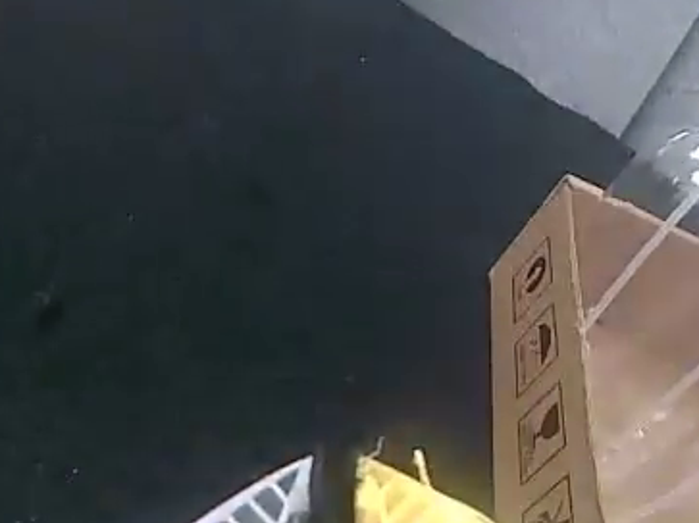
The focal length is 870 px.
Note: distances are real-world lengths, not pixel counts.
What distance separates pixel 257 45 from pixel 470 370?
163 mm

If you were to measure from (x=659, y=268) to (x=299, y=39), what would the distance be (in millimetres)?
184

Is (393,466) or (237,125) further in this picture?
(237,125)

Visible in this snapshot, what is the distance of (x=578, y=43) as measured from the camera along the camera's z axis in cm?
63.5

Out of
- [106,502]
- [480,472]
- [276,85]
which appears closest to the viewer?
[106,502]

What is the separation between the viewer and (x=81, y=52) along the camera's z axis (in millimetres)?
315

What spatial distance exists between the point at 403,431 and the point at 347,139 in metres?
0.13

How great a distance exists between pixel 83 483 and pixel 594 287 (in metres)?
0.19

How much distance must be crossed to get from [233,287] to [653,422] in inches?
6.08

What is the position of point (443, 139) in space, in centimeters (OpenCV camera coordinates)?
(4.1, -5.3, 38.5)

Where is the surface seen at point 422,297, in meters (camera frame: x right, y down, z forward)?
(0.026, 0.013, 0.313)

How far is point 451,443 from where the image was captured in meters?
0.27

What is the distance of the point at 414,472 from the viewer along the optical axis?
26.0 cm

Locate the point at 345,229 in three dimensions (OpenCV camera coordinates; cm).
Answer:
(-0.1, -1.1, 31.7)

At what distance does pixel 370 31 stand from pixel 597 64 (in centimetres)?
29.1

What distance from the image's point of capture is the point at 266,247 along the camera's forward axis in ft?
0.97

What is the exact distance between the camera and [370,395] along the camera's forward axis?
273 mm

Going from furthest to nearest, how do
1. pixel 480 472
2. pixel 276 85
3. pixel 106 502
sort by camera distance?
pixel 276 85
pixel 480 472
pixel 106 502

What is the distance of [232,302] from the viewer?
0.893 feet

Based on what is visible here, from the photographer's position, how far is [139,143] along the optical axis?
0.30 metres

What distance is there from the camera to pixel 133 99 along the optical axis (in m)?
0.31

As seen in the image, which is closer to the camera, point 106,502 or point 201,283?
point 106,502

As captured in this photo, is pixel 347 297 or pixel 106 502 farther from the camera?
pixel 347 297
